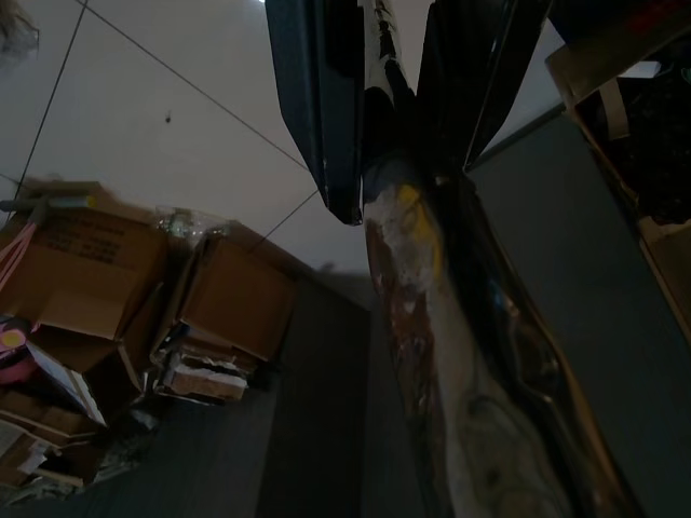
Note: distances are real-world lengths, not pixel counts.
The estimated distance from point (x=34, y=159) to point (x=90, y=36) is 38.4 cm.
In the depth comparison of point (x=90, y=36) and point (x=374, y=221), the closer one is point (x=374, y=221).
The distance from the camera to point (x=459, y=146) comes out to 7.6 cm.
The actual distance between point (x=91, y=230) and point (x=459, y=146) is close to 121.8 cm.
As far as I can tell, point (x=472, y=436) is 5.1 cm from the camera.
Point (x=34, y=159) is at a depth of 101.5 cm.
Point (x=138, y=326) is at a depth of 105.4 cm.
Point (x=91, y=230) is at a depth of 109.2 cm.
